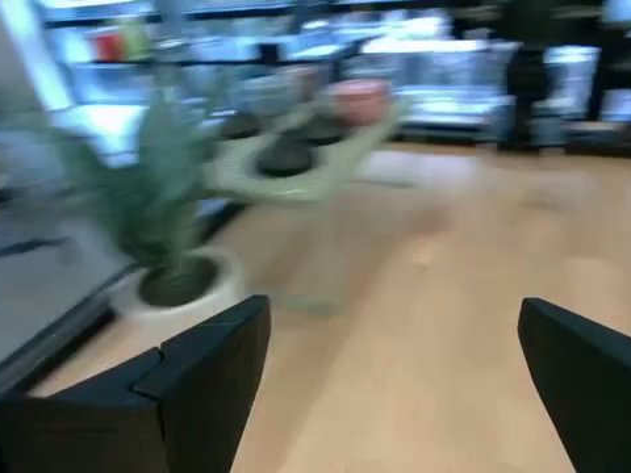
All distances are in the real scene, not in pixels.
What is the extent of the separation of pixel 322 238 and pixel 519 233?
0.810 ft

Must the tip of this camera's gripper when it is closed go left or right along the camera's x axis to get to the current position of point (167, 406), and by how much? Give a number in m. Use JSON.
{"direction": "left", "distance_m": 0.041}

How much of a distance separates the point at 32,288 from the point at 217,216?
70.77 inches

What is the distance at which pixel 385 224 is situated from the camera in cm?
56.3

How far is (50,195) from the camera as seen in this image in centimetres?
224.1

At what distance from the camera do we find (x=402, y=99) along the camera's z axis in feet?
1.844

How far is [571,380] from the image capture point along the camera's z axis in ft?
0.261

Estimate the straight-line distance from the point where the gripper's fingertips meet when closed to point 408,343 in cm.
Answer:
29.2

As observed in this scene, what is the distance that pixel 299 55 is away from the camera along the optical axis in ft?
6.649

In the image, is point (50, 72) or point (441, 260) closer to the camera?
point (441, 260)

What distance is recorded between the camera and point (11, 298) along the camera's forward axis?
1949mm

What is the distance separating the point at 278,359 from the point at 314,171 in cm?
17.4

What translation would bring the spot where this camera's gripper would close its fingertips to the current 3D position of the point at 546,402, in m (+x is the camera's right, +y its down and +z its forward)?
(0.031, 0.017, -0.018)

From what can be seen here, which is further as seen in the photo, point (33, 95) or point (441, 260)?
point (33, 95)

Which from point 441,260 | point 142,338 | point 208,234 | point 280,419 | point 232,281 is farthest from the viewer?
point 208,234

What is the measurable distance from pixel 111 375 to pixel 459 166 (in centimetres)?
68.7

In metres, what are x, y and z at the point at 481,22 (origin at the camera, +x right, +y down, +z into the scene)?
(0.202, -0.260, 0.501)

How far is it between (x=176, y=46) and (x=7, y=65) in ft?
7.729

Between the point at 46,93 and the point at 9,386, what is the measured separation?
4.531 meters

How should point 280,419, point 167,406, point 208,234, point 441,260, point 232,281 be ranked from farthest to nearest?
1. point 208,234
2. point 441,260
3. point 232,281
4. point 280,419
5. point 167,406

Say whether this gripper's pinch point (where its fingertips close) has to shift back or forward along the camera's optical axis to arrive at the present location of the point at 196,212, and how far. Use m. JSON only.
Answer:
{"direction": "forward", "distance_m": 0.222}

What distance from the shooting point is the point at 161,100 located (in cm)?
33.4

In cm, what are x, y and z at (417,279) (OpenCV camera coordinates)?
(11.2, 4.7, 45.8)

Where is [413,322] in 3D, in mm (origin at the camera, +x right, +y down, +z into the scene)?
(95, 83, 403)

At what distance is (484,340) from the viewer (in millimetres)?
372

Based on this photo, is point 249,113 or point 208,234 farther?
point 208,234

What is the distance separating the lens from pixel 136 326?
0.446 m
